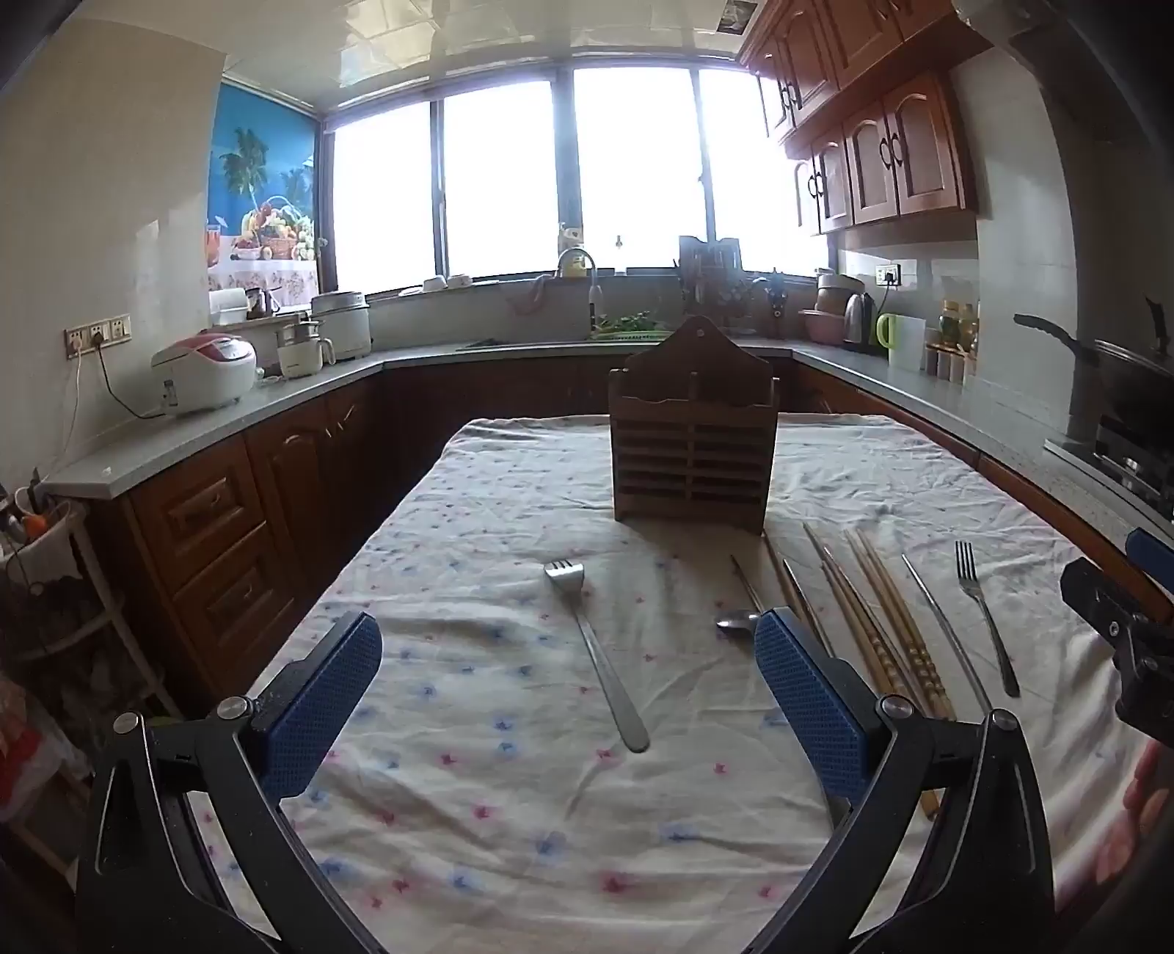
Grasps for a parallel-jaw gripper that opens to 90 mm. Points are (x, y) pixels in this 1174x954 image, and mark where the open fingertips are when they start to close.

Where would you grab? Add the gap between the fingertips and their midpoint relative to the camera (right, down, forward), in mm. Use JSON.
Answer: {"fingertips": [[533, 588], [597, 584]], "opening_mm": 47, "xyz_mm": [0, 76, 323]}

